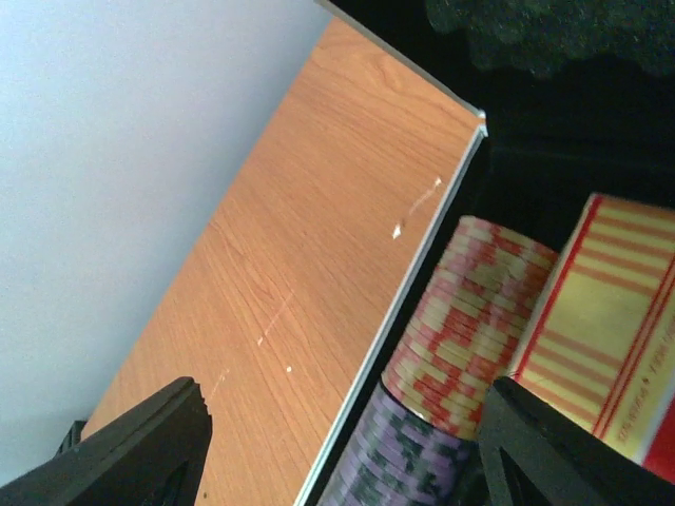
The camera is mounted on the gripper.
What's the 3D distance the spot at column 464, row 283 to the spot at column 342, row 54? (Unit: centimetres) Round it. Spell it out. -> twenty-six centimetres
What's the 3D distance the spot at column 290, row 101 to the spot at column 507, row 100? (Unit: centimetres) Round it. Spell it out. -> twenty-six centimetres
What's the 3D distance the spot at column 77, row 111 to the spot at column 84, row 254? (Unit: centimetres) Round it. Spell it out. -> fifteen centimetres
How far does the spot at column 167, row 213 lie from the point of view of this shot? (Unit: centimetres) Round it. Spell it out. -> forty-four centimetres
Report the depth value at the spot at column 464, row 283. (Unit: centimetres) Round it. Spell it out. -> fourteen centimetres
